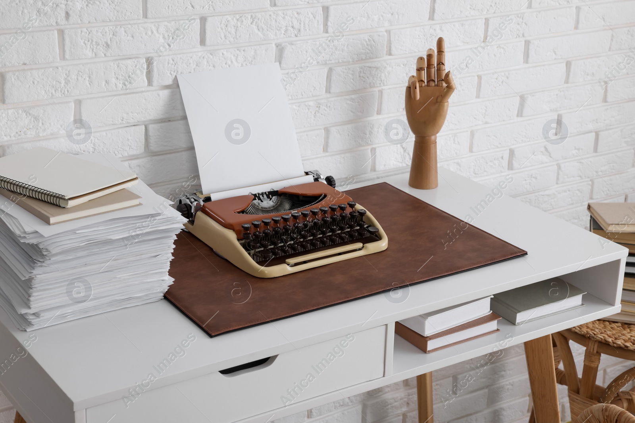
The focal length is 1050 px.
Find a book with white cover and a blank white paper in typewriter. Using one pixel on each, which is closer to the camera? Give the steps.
Book with white cover: at (447, 317), depth: about 178.0 cm
Blank white paper in typewriter: at (241, 127), depth: about 198.1 cm
Comparison: 178.0 < 198.1
Closer: book with white cover
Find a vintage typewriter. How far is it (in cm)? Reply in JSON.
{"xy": [285, 228], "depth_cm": 181.0}
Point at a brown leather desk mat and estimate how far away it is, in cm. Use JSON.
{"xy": [333, 282], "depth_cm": 173.5}
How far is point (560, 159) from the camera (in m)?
2.535
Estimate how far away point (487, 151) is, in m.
2.409
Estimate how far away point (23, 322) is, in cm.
159.4
